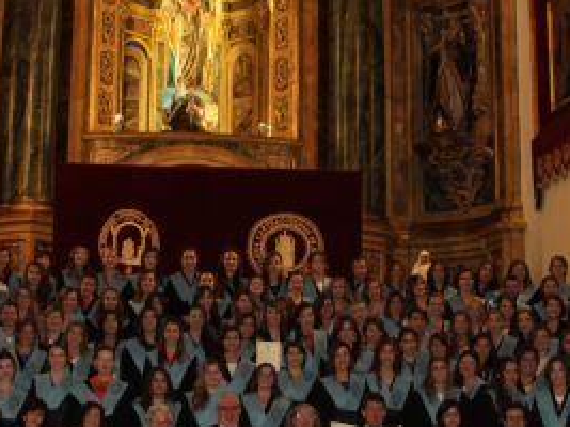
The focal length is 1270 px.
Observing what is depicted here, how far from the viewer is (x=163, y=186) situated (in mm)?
14802

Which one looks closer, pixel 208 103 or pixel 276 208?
pixel 276 208

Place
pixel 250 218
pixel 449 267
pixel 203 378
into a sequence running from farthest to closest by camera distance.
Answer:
pixel 449 267 → pixel 250 218 → pixel 203 378

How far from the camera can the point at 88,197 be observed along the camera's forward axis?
48.3ft

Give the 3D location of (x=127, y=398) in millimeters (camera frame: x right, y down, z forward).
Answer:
(-1135, 1325, 9113)

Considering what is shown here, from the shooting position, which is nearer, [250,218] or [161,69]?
[250,218]

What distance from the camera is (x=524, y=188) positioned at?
1645 centimetres

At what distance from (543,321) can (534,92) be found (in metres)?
6.03

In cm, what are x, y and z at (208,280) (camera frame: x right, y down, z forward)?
(-68, 59, 1123)

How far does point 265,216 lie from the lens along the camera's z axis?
14844mm

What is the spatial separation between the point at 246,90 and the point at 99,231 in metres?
5.65

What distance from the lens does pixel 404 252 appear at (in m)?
17.9

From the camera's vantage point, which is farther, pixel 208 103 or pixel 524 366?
pixel 208 103

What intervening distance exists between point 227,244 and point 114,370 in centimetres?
569

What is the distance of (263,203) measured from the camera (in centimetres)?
1487

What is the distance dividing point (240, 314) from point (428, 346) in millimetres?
1537

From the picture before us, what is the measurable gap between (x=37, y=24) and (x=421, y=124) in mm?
5669

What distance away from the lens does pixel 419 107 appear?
18.4 meters

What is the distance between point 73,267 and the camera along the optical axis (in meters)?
11.7

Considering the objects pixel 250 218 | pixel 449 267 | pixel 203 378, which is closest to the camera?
pixel 203 378

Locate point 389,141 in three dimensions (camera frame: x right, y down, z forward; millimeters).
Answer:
(1488, -1022, 18207)

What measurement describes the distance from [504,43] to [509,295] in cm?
665

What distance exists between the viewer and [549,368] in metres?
9.13
